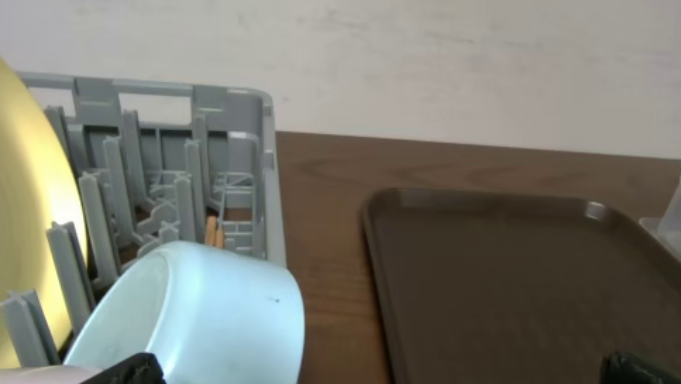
point x=236, y=158–point x=306, y=271 distance (mm) ... 147
point x=262, y=10–point x=26, y=184 distance (mm) ... 338
point x=467, y=47–point x=492, y=253 distance (mm) ... 290
point x=262, y=10 or point x=236, y=158 farther away ... point x=262, y=10
proximity winner point x=26, y=184 vs point x=492, y=253 ... point x=26, y=184
point x=467, y=47 depth value (mm) ... 575
point x=306, y=271 z distance from camera (mm) ... 369
